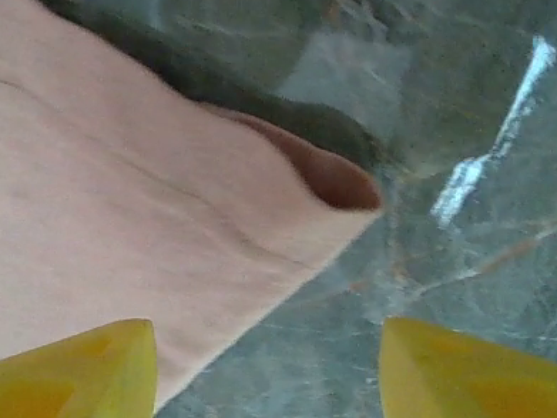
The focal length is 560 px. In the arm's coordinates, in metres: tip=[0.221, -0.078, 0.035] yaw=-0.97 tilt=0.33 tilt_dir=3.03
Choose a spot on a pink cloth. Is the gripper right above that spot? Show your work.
Pink cloth: at (13, 191)
Spot straight below the gripper: (288, 254)
Offset right in the image ≈ -0.059 m
Offset up in the image ≈ 0.003 m
Image right, in the arm's axes = (cos(yaw), sin(yaw)) = (cos(-0.97), sin(-0.97)) = (0.565, -0.825)
Image up, in the arm's axes = (-sin(yaw), cos(yaw)) = (0.825, 0.565)
Move = offset right × image right + offset up × image up = -0.059 × (0.565, -0.825) + 0.003 × (0.825, 0.565) = (-0.031, 0.050) m
Goal = tip + move = (0.221, -0.078) + (-0.031, 0.050) = (0.190, -0.028) m
Distance to move = √((-0.031)² + 0.050²) = 0.059 m
Lined up (within 0.02 m)? 0.059 ≥ 0.02, so no
